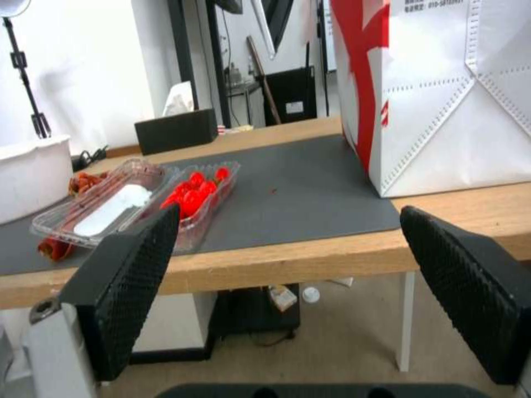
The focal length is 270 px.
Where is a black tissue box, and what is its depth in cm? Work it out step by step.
Position in the image: (188, 129)
Opposite edges: (138, 139), (216, 123)
Apparent span = sqrt((216 - 138)^2 + (139 - 123)^2) = 80 px
Real span ≈ 24.2 cm
Depth = focal length * real span / apparent span = 270 * 24.2 / 80 = 81.7 cm
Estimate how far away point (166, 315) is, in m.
1.17
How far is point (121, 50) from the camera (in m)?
0.86
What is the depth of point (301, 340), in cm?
120.9
